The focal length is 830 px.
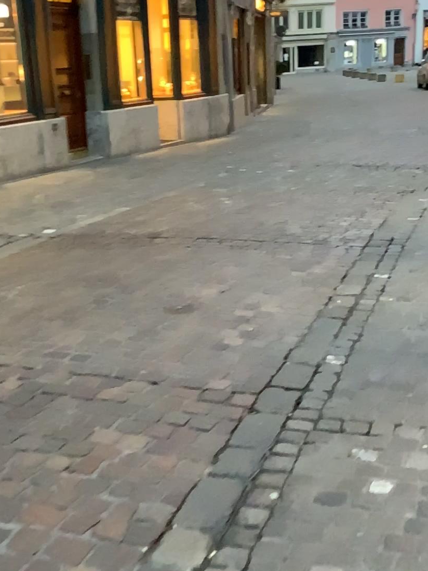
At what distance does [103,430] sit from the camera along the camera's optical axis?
300 centimetres

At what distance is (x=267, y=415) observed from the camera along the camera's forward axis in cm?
314

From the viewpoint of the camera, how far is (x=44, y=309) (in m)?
4.40

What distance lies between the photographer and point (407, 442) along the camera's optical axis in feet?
9.38

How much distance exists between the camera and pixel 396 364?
11.8ft

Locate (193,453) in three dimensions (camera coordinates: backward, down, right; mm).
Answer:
(-2836, 575, -71)

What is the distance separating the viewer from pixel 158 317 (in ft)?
13.9

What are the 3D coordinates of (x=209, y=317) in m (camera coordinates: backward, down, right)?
(-4.21, 0.16, -0.03)

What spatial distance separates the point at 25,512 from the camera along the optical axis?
2462 millimetres

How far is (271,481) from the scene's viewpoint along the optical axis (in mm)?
2641

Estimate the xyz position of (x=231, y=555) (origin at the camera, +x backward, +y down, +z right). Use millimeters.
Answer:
(-2252, 729, 49)

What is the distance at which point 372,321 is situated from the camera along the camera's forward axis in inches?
164
